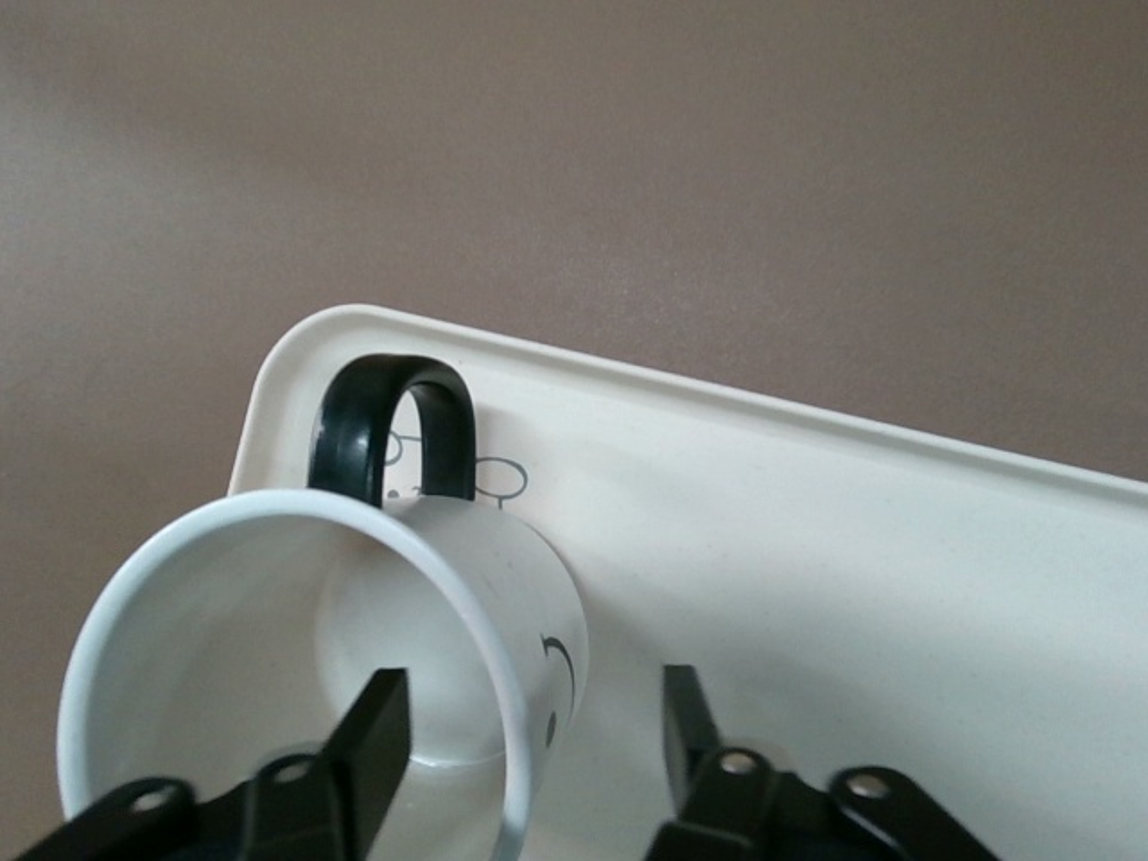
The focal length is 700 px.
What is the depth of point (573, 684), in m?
0.172
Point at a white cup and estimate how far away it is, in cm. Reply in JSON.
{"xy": [244, 626], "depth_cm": 17.4}
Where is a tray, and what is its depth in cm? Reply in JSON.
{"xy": [910, 601], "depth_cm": 18.4}
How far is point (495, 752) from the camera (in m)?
0.198
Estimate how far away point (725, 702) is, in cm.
19.0
